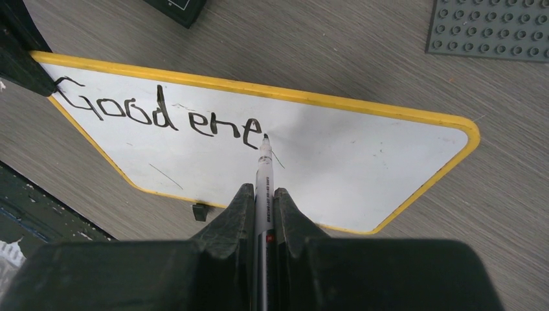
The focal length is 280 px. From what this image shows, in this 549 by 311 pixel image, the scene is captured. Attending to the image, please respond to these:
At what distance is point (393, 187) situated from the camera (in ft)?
0.732

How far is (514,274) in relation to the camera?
33.9 centimetres

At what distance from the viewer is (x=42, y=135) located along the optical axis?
389mm

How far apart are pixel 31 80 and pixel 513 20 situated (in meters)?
0.440

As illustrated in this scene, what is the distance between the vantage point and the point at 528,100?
1.012 ft

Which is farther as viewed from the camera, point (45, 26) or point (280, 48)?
point (45, 26)

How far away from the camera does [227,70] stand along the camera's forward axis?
34.5 cm

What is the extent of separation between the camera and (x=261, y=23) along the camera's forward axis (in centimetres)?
33.2

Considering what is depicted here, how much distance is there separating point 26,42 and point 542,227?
1.702 ft

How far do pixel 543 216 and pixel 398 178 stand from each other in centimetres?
25.6

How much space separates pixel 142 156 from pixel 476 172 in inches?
14.65

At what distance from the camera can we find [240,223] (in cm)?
9.5

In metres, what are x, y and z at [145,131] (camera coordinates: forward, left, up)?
(0.229, 0.103, 0.022)

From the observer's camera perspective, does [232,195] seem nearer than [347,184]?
No

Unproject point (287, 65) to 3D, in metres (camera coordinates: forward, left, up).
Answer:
(0.335, -0.020, 0.113)

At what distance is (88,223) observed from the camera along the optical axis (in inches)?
15.78

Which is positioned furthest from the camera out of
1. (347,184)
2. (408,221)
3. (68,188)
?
(68,188)
